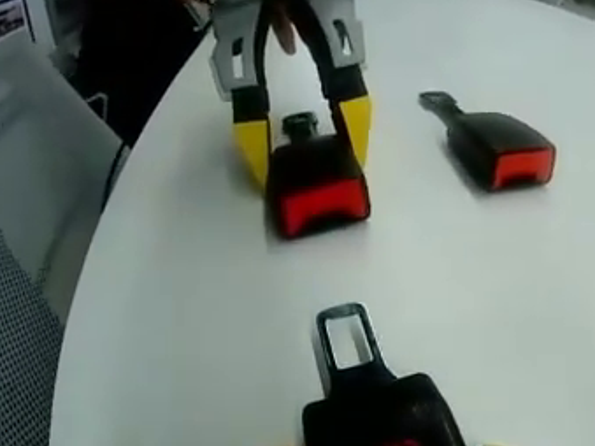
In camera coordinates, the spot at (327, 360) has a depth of 5.6 inches.
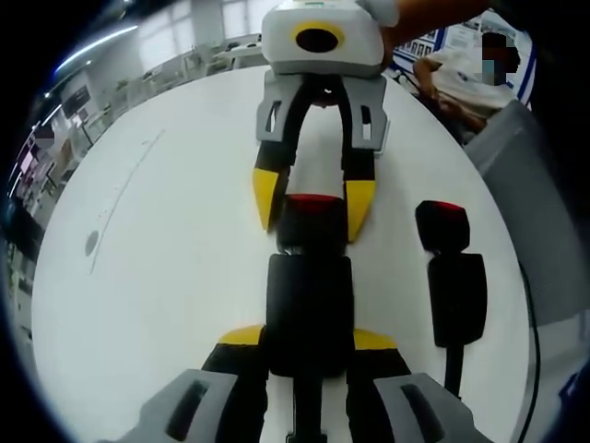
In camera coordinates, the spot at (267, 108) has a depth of 5.2 inches.
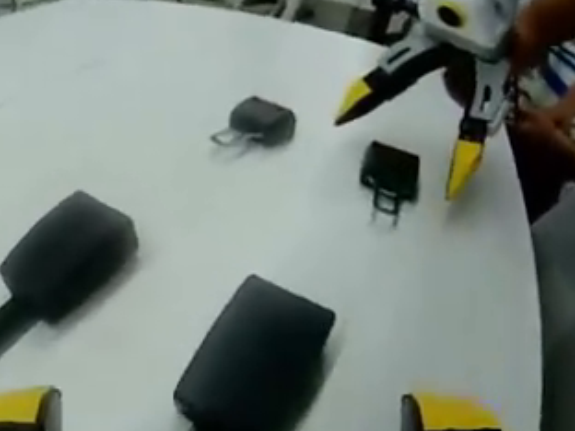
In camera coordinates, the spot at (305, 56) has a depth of 24.6 inches.
